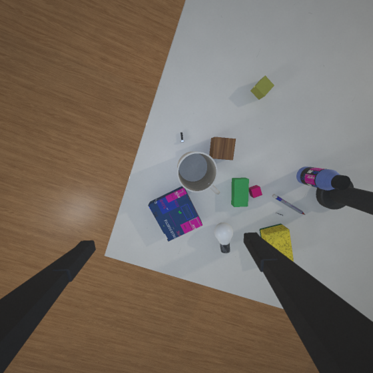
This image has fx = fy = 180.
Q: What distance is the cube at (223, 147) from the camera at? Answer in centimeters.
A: 40.6 centimeters, roughly.
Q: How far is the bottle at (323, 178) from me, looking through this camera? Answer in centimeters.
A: 39.3 centimeters from the camera.
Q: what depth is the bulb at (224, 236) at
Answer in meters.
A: About 0.449 meters.
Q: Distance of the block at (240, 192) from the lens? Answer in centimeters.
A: Around 45.2 centimeters.
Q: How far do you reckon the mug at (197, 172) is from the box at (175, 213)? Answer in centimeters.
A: approx 11.8 centimeters
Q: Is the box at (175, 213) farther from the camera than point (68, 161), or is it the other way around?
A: Looks like point (68, 161).
